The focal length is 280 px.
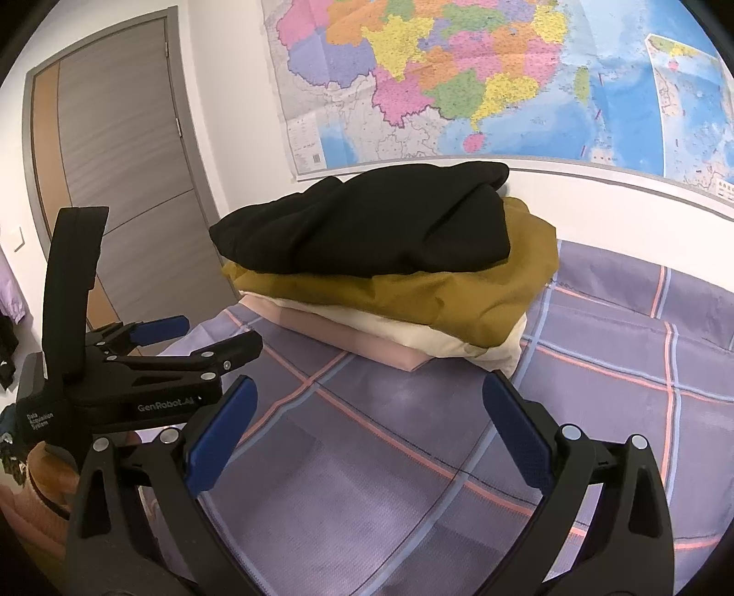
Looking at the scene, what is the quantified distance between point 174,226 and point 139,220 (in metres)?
0.182

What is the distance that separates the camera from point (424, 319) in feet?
0.750

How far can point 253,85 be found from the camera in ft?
2.017

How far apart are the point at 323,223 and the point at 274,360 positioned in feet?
0.544

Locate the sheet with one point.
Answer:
[620, 344]

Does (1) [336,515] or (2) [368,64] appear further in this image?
(2) [368,64]

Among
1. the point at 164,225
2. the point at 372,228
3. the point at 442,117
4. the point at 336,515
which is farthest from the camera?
the point at 164,225

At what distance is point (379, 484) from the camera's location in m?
0.174

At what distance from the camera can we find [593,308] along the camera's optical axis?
254 millimetres

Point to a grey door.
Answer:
(119, 184)

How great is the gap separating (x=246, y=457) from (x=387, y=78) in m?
0.561

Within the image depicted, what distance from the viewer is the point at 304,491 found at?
0.176 meters

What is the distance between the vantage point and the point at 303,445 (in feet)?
0.698

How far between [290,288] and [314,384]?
10.7 cm

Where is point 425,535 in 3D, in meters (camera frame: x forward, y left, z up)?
(0.134, -0.040, -0.154)

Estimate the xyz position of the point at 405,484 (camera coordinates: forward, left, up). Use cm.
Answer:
(17.0, -3.0, -13.3)

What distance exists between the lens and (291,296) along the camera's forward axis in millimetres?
313

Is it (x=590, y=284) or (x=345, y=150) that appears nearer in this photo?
(x=590, y=284)

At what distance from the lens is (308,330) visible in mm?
328
